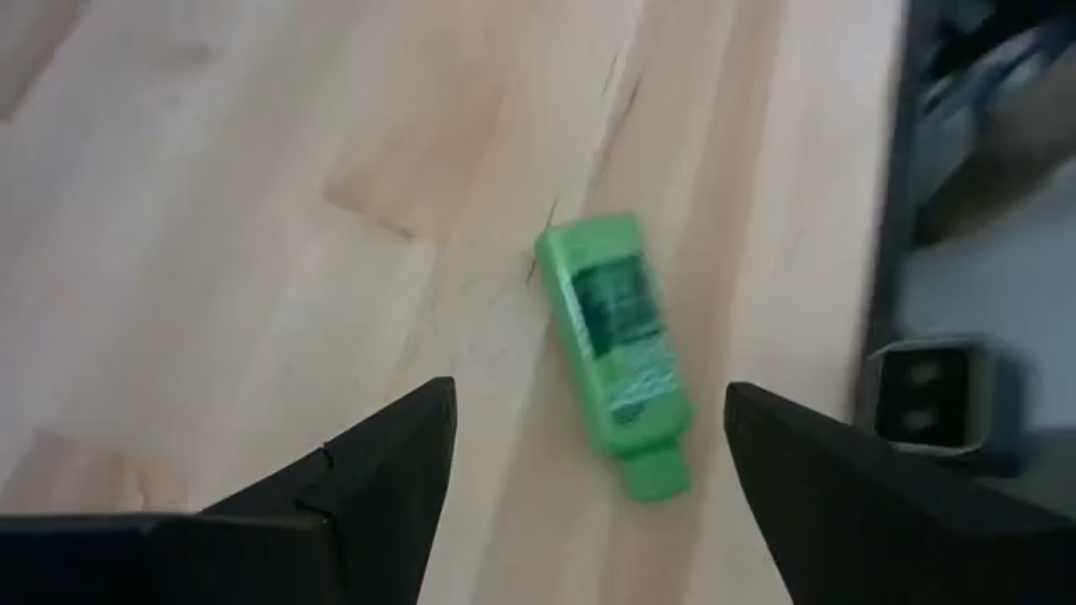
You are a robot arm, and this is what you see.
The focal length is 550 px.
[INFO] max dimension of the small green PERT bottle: 0.10 meters
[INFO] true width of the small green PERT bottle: 0.03 meters
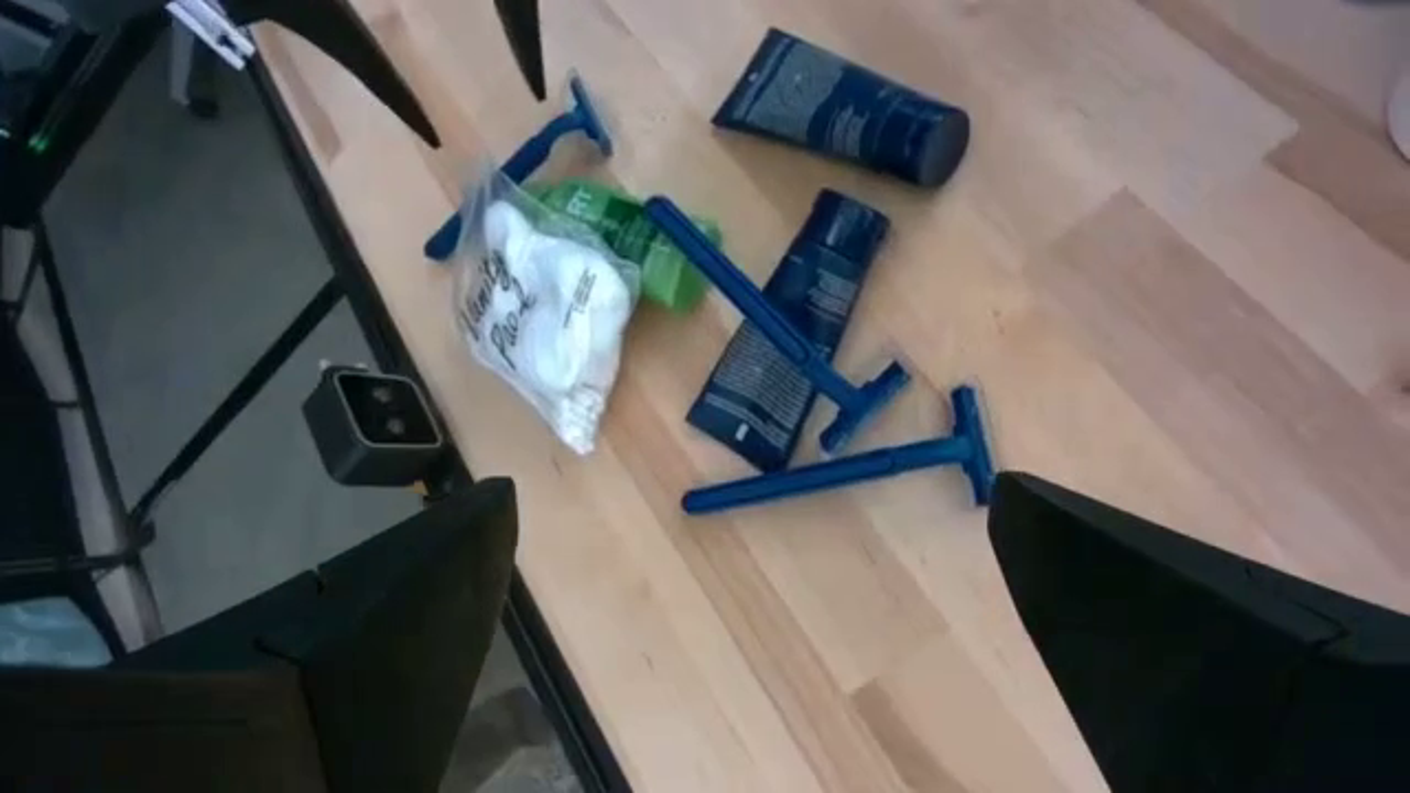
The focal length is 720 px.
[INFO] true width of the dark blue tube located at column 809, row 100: 0.03 meters
